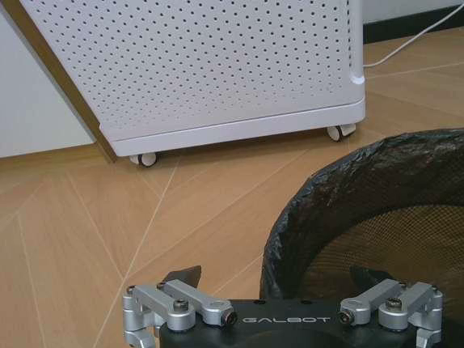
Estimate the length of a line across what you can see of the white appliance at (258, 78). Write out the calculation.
Real size ≈ 57.0 cm
Edge pixels: (72, 78), (364, 78)
Apparent size = 364 - 72 = 292 px
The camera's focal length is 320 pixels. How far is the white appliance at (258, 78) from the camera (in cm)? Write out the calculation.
Depth = focal length × real size / apparent size = 320 × 57.0 / 292 = 62.5 cm
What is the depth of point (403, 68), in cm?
83.4
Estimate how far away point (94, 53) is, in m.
0.596
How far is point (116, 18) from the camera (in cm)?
54.7
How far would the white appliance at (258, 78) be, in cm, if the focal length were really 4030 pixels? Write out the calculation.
Depth = focal length × real size / apparent size = 4030 × 57.0 / 292 = 786.7 cm
